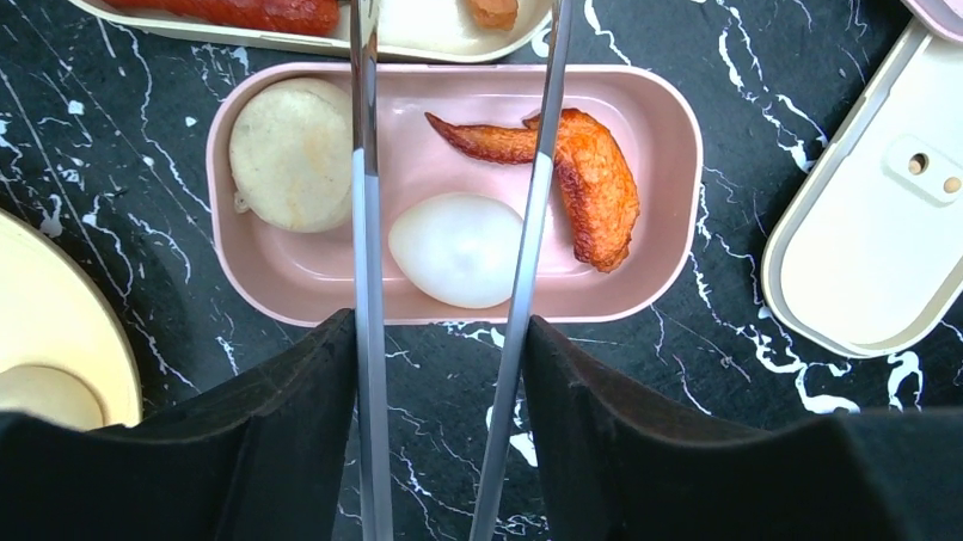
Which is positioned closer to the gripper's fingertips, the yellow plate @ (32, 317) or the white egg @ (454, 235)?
The white egg
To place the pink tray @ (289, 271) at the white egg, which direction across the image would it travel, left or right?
Right
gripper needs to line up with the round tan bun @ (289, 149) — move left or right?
Left
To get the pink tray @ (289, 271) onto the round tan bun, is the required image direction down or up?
Up
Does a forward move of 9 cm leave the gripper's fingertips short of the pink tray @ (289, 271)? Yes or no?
No
